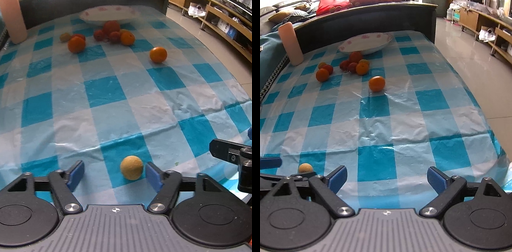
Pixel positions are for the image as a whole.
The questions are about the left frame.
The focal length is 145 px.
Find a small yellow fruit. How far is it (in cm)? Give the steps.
Location: (131, 167)
Edges: (131, 155), (131, 180)
Span in the image = 180 - 155 = 25 px
True span ≈ 2.8 cm
Depth = focal length × true span / span in the image = 145 × 2.8 / 25 = 16.2 cm
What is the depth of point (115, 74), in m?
0.236
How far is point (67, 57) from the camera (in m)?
0.262
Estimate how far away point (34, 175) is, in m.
0.158
